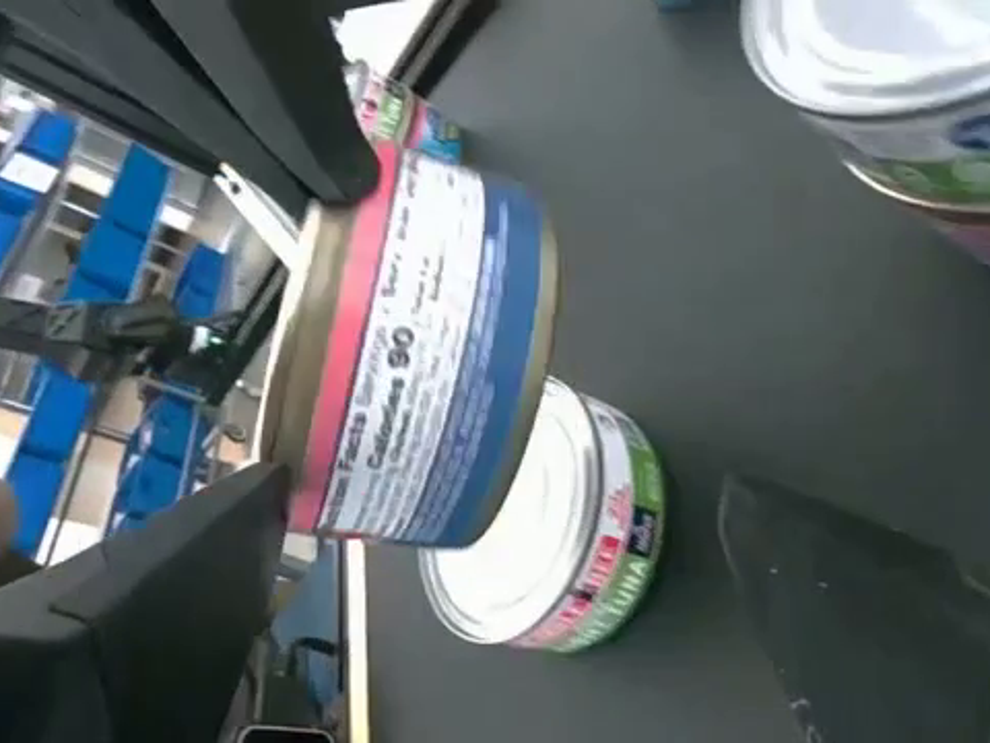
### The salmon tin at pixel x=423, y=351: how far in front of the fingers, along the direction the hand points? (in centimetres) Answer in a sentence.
The salmon tin at pixel x=423, y=351 lies ahead of the gripper tips, along the gripper axis, by 0.6 cm.

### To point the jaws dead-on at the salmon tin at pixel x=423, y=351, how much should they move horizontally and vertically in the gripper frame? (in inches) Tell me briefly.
It's 0.5 in to the left and 0.9 in up.

